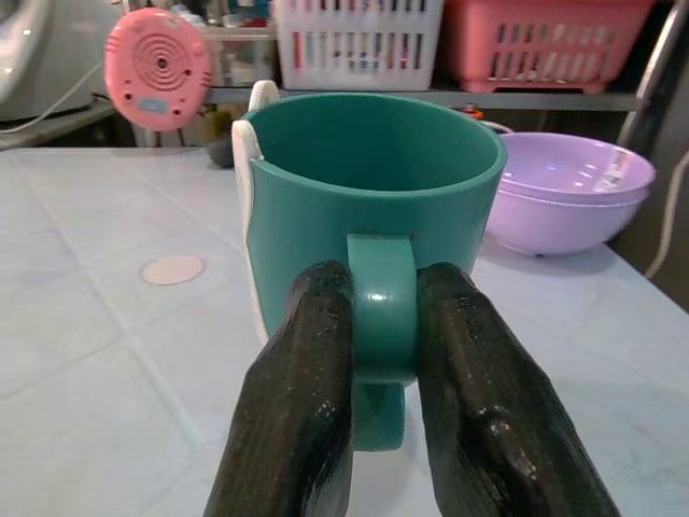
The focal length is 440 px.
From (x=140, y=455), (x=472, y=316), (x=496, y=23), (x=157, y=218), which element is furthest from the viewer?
(x=496, y=23)

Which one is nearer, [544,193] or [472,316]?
[472,316]

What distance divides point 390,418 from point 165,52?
60.1 cm

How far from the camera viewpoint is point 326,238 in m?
0.10

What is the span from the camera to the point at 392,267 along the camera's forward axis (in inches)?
3.51

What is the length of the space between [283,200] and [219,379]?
0.17 meters

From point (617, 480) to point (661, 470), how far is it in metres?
0.02

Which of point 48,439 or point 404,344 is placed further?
point 48,439

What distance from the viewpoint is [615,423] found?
22.1 cm

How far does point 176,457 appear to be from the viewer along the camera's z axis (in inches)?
7.76

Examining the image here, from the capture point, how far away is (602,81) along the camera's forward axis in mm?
619

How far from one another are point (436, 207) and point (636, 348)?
0.25 m

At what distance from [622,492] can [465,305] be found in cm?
18.1

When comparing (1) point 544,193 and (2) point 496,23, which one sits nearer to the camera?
(1) point 544,193

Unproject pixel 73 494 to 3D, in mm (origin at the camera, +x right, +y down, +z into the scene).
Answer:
(-112, 101, 181)

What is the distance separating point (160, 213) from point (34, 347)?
0.20m

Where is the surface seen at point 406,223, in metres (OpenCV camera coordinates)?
(0.014, -0.006, 0.098)

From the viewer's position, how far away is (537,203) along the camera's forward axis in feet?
1.05

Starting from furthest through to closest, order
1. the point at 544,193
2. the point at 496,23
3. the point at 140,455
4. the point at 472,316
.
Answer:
the point at 496,23 → the point at 544,193 → the point at 140,455 → the point at 472,316

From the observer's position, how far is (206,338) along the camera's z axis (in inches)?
10.58

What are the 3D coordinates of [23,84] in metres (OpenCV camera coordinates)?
(-0.537, -0.282, 0.731)

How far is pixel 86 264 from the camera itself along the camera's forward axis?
34.8cm

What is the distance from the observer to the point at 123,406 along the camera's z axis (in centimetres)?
22.1
